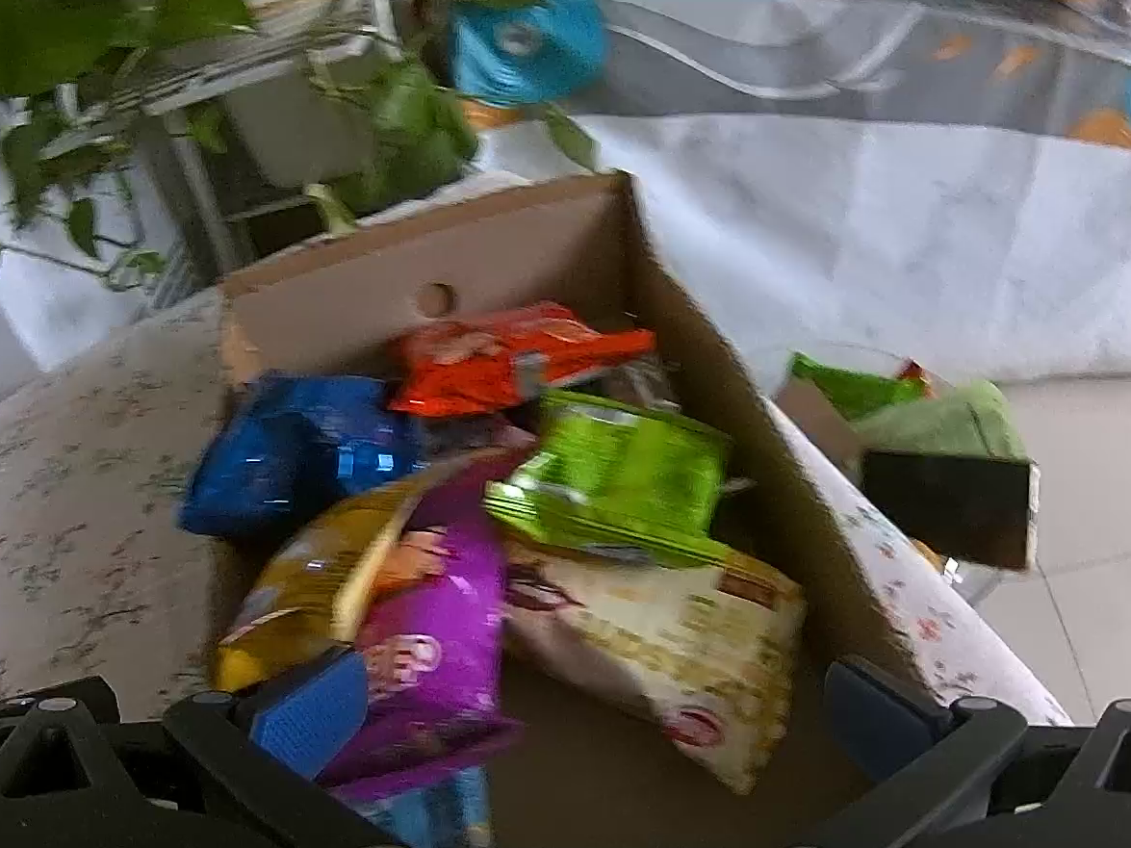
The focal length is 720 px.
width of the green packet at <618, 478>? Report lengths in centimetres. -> 6.2cm
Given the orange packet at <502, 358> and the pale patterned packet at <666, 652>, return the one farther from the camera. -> the orange packet
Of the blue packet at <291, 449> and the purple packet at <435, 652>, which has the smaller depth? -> the purple packet
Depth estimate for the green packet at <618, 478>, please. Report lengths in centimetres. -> 21.9cm
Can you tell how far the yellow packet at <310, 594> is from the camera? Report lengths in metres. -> 0.175m
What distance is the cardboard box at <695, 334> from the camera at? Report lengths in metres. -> 0.277m
